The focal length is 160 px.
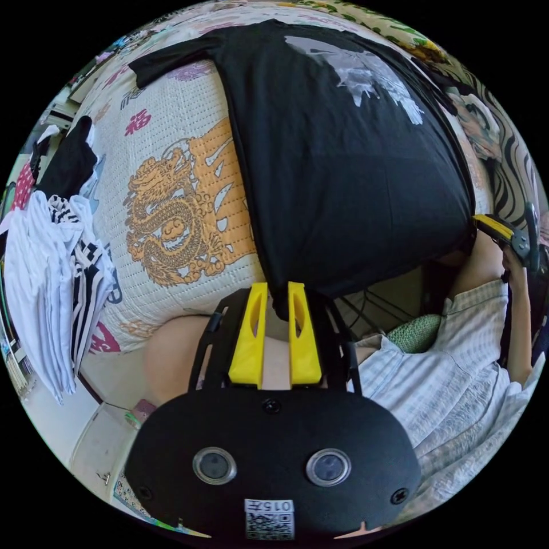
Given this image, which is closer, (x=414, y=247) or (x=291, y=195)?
(x=291, y=195)

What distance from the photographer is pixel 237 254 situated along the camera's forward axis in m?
0.20

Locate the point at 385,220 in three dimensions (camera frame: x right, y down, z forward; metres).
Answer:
(0.170, -0.093, 0.206)

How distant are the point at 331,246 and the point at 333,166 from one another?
0.373 ft

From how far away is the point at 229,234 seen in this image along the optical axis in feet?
0.64

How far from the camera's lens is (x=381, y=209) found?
0.20 meters

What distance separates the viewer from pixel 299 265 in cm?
21.6

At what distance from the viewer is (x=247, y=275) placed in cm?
21.7

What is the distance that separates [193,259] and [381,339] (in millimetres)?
360

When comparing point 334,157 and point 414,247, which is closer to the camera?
point 334,157

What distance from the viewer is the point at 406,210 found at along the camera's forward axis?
203 mm

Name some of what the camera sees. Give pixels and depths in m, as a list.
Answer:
- black t-shirt (343, 171): 0.182 m

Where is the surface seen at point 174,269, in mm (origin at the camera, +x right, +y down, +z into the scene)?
(-142, -16, 195)

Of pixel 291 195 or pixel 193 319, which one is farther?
pixel 193 319

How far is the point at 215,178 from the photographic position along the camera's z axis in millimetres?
177

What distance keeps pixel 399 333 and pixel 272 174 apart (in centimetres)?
38.4

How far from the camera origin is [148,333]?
0.832 ft

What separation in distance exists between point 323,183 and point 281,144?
7.8 centimetres
